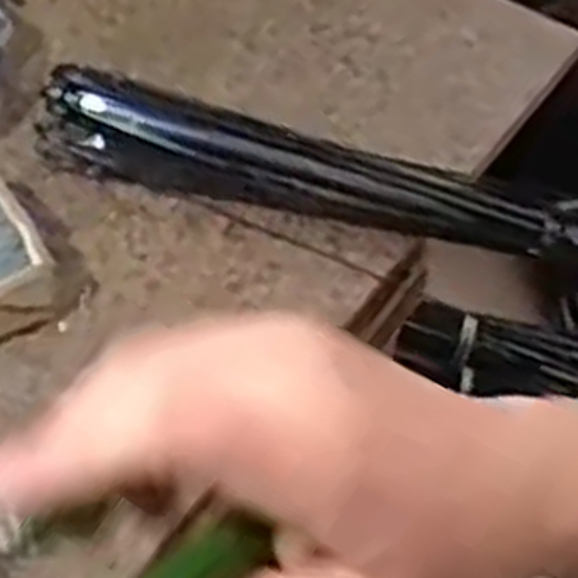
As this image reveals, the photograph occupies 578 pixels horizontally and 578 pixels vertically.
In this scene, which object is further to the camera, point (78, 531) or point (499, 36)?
point (499, 36)

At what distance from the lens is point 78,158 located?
2.055 ft

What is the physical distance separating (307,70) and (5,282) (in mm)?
239

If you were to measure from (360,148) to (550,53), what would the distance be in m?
0.147

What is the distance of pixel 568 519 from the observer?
0.303m

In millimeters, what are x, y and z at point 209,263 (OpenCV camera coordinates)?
(-39, -12, 600)

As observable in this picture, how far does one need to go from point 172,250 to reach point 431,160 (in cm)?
16.3

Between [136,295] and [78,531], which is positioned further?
[136,295]

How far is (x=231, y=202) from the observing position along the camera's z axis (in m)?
0.620

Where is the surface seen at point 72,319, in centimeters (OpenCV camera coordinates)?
(-10.0, 1.4, 56.6)

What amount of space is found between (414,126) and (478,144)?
0.039 meters

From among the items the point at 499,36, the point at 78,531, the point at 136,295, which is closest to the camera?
the point at 78,531

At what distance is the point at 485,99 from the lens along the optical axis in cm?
70.7

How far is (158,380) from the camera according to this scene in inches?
9.89

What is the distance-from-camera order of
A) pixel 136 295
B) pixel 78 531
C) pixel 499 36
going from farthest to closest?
pixel 499 36 → pixel 136 295 → pixel 78 531

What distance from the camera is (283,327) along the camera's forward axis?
0.943 feet

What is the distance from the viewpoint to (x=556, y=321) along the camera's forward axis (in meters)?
1.495

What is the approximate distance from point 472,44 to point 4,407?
36.6 cm

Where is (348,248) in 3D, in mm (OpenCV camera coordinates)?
(29, -20, 611)

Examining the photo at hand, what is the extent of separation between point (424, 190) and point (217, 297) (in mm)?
118

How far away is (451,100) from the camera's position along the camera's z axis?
2.309ft

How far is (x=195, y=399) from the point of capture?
0.249m
